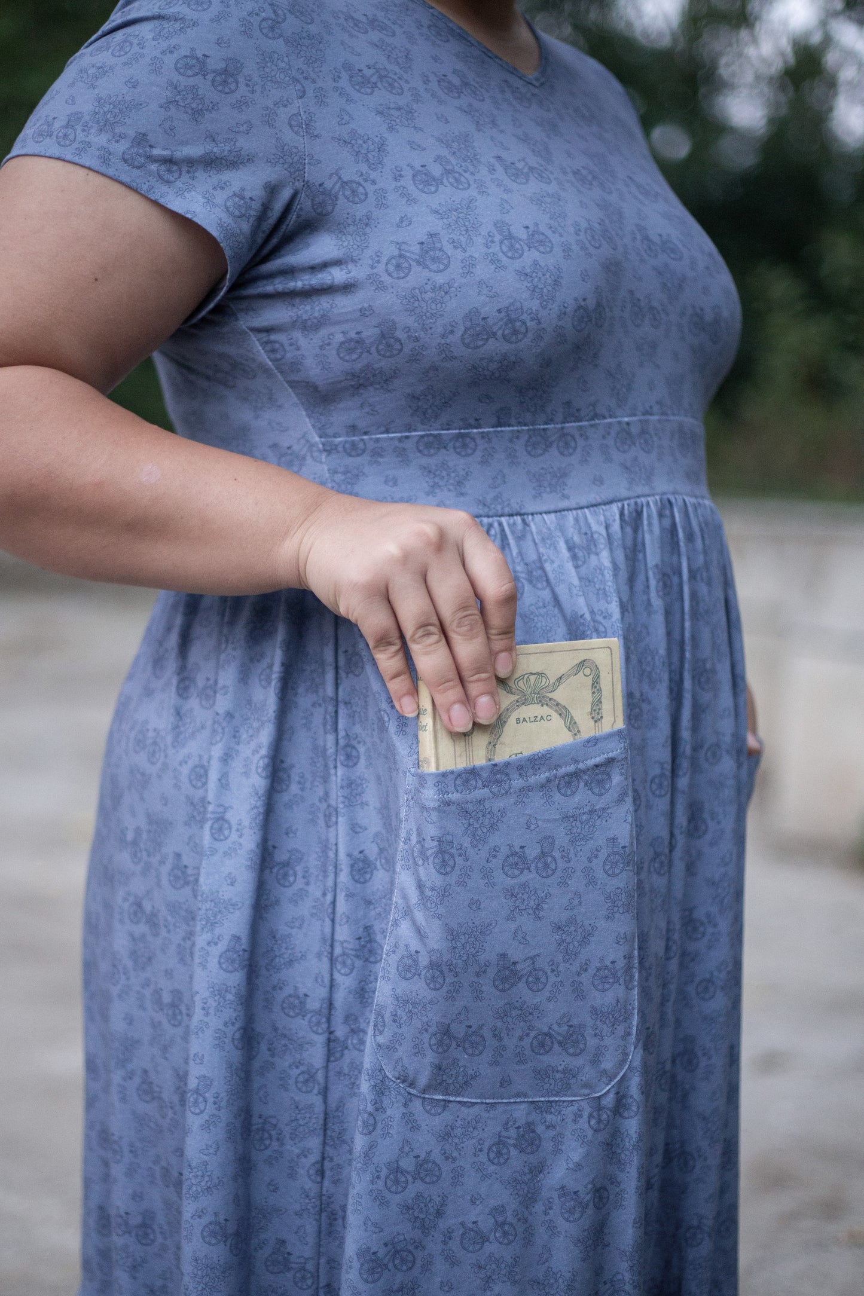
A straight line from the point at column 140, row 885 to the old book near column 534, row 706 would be 25.7 centimeters long.
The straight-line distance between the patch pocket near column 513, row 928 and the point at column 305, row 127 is 41.4 centimeters.
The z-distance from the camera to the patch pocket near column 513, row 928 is 89.3 centimeters.
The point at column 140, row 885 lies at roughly 99.1 centimeters from the camera.
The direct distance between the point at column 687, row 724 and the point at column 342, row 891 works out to 23.0 centimeters.
